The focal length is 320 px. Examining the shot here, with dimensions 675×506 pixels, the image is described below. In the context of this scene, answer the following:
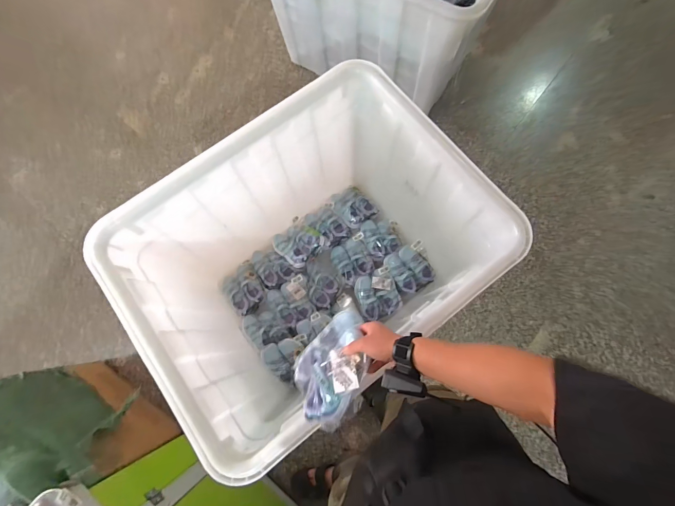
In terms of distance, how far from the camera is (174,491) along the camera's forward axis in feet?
2.766

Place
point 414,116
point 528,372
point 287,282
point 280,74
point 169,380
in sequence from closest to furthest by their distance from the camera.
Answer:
point 528,372 → point 169,380 → point 414,116 → point 287,282 → point 280,74

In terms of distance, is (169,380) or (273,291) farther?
(273,291)

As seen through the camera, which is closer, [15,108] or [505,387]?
[505,387]

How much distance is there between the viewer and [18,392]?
3.107ft

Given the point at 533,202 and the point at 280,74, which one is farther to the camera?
the point at 280,74

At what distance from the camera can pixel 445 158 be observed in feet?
2.933

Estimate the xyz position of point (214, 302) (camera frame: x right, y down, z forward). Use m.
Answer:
(-0.489, 0.201, 1.290)

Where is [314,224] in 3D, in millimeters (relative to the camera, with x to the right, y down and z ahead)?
(-99, -126, 1439)

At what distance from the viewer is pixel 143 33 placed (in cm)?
186.8

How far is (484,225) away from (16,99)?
8.062ft

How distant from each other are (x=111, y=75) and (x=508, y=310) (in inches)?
94.40

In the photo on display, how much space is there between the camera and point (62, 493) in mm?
640

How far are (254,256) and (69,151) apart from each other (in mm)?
1177

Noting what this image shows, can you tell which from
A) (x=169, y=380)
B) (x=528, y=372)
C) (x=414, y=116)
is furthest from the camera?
(x=414, y=116)

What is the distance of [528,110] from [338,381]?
5.628ft

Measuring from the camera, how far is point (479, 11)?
97.7cm

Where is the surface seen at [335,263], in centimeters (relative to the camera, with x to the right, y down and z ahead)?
(-0.5, 4.9, 142.1)

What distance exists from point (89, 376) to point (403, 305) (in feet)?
4.076

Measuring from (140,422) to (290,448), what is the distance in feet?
2.465

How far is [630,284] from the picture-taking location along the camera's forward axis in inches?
56.71

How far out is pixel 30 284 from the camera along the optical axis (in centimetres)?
152.4

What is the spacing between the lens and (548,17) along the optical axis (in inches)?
71.61
